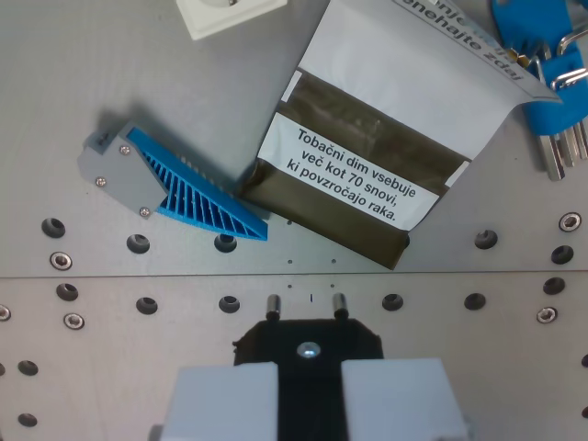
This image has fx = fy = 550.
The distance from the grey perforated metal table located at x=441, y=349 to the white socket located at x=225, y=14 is 34.4 cm.
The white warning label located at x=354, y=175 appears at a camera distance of 41.4 cm.
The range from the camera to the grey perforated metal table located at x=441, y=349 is 50.7 cm.
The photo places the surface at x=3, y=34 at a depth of 37.7 cm.
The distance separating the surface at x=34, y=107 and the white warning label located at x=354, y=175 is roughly 23.5 cm.
